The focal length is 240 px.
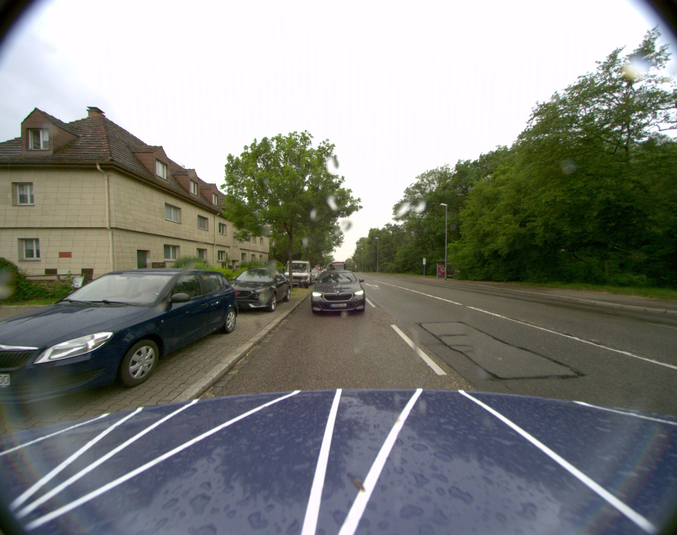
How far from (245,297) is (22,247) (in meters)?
13.3

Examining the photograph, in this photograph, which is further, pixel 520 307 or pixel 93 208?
pixel 93 208

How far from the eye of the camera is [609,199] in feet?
38.4

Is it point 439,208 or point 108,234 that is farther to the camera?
point 439,208

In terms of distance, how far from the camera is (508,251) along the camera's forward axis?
66.4 ft

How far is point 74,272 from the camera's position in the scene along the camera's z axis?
11.6 meters

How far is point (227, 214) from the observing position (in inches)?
494

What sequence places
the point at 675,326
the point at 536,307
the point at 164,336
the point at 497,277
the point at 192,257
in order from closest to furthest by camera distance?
1. the point at 164,336
2. the point at 675,326
3. the point at 536,307
4. the point at 192,257
5. the point at 497,277

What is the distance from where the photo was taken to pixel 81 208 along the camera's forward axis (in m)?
11.4

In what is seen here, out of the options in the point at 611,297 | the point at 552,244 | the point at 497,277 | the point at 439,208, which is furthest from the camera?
the point at 439,208

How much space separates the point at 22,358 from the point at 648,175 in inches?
803

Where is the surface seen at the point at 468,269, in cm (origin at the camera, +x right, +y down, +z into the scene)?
(1616, -2, 2974)

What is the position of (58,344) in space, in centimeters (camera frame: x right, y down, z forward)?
(-296, 79, 250)

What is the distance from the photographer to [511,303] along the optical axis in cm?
1067

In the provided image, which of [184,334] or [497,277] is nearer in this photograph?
[184,334]

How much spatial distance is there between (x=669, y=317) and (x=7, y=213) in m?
27.7

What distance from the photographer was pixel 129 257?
41.2 ft

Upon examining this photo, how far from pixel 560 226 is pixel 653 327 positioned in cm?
1087

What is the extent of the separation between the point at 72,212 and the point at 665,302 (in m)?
27.7

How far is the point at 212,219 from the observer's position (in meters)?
20.9

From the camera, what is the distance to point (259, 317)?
790 centimetres

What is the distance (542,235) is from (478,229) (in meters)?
8.16

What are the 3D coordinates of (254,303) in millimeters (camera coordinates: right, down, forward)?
(-2689, 1049, 7509)
